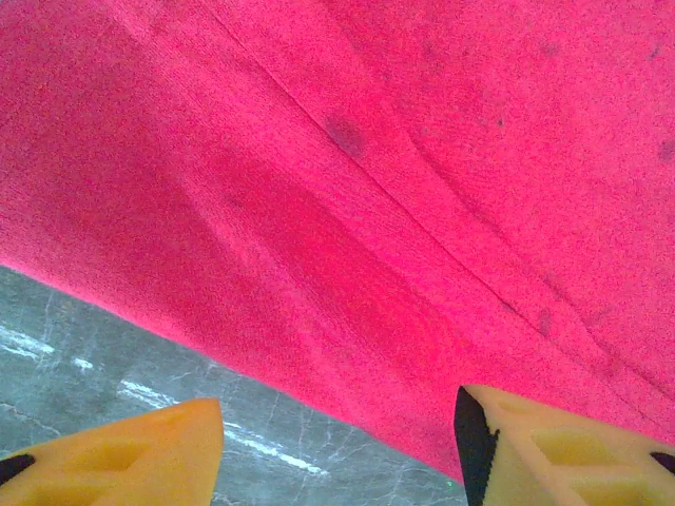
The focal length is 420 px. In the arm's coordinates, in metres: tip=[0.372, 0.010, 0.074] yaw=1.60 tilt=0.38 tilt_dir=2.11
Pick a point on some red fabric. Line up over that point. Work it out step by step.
Red fabric: at (378, 205)
Going straight down, the gripper lands at: (282, 309)
Offset right in the image ≈ 0.037 m
Offset up in the image ≈ 0.036 m
Image right, in the arm's axes = (cos(yaw), sin(yaw)) = (cos(1.60), sin(1.60)) = (-0.029, 1.000)
Image up, in the arm's axes = (-sin(yaw), cos(yaw)) = (-1.000, -0.029)
Move = offset right × image right + offset up × image up = 0.037 × (-0.029, 1.000) + 0.036 × (-1.000, -0.029) = (-0.037, 0.036) m
Target = tip + move = (0.372, 0.010) + (-0.037, 0.036) = (0.335, 0.046) m
Length of the move = √((-0.037)² + 0.036²) = 0.052 m
Lined up before moving (within 0.02 m)? 0.052 ≥ 0.02, so no
